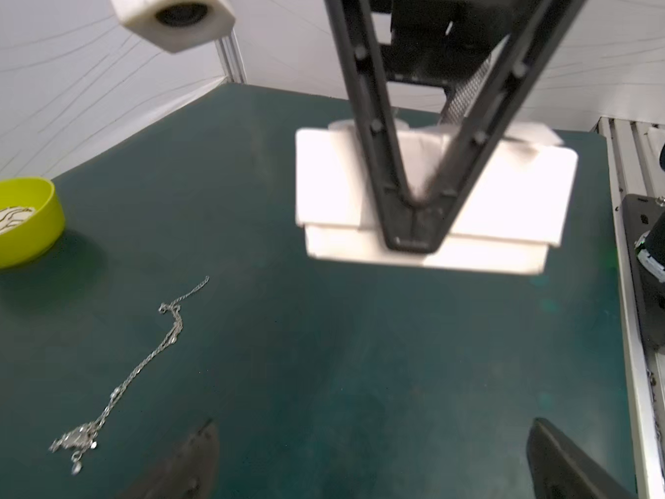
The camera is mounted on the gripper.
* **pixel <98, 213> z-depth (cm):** 45.9
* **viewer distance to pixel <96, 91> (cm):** 57.8
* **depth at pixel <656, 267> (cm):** 26.7
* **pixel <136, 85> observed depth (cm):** 62.9
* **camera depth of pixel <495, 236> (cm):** 8.7
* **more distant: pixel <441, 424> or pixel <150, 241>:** pixel <150, 241>
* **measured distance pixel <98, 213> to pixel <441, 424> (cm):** 46.3
